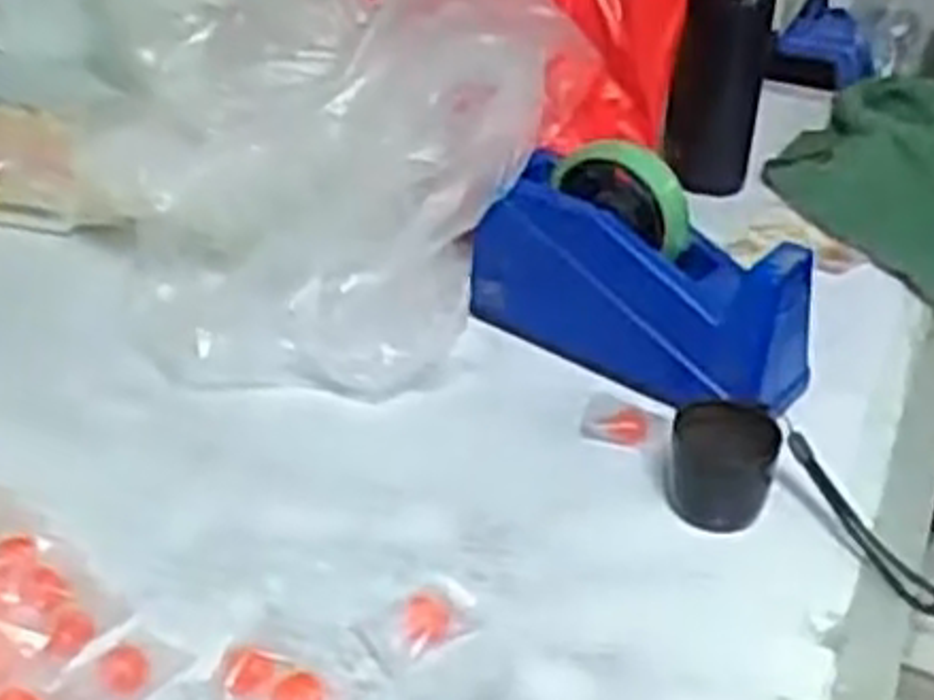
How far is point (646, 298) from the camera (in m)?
0.74
